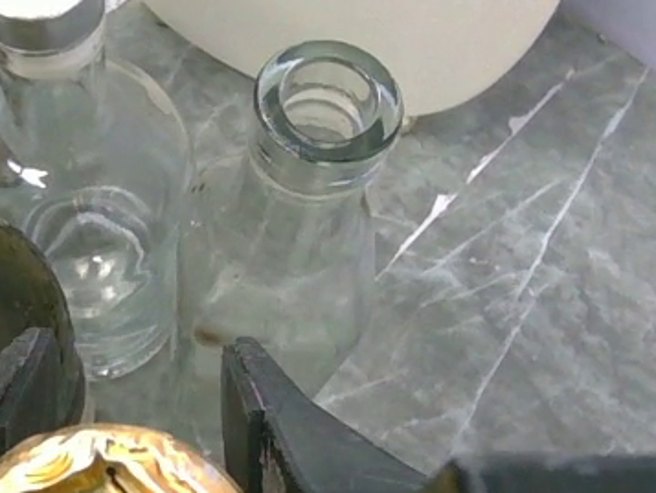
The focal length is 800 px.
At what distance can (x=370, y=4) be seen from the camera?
14.25 inches

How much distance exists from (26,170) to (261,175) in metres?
0.118

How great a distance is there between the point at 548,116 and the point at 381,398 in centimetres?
20.0

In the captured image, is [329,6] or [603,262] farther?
[603,262]

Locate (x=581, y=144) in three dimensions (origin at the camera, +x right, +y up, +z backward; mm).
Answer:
(141, 58, -490)

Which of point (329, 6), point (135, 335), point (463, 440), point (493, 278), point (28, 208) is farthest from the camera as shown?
point (493, 278)

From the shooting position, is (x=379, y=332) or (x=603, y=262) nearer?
(x=379, y=332)

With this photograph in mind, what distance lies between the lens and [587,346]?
1.439 feet

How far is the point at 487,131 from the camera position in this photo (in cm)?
48.1

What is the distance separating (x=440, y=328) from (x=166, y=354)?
141 millimetres

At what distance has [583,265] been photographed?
1.502 feet

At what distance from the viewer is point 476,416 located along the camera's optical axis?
41.1 centimetres

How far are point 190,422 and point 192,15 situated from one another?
0.212 m

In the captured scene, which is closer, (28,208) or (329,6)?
(28,208)

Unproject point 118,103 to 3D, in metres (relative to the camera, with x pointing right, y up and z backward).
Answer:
(-0.067, 0.045, -0.247)

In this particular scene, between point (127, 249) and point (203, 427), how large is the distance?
12.5cm

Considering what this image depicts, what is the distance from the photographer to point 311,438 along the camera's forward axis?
0.093 metres

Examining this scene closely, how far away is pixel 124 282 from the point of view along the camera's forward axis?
292 millimetres

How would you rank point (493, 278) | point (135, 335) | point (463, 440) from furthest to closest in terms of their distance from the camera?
point (493, 278) → point (463, 440) → point (135, 335)

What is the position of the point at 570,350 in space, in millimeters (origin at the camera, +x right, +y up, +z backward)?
(120, -53, -436)

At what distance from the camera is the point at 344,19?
0.376 m

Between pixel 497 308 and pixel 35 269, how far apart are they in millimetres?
290

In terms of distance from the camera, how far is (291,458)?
86mm
